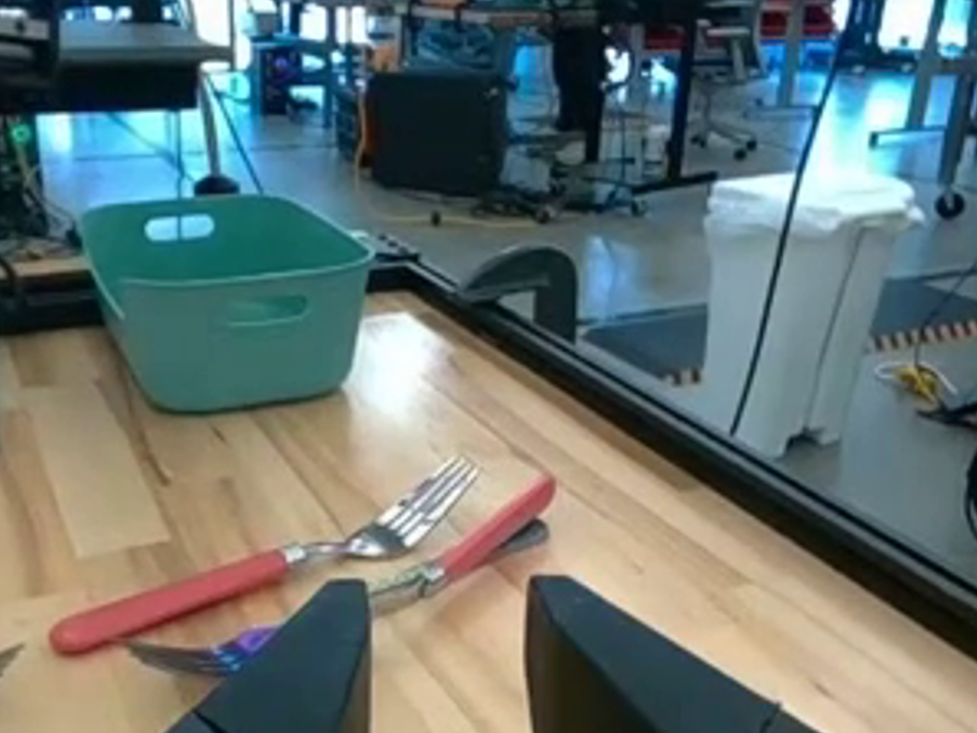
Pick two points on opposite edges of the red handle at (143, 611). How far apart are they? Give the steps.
True size ~ 9.5 cm
Edges: (55, 641), (289, 563)
Size in pixels = sqrt((289 - 55)**2 + (641 - 563)**2) = 247 px
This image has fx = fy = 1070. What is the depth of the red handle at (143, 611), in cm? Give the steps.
Depth = focal length * true size / size in pixels = 1070 * 9.5 / 247 = 41.2 cm
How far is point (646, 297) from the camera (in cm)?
358.3
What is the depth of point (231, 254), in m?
0.742
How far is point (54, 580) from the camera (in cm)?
43.6
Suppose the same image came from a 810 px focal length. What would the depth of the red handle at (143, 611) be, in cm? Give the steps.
Depth = focal length * true size / size in pixels = 810 * 9.5 / 247 = 31.2 cm
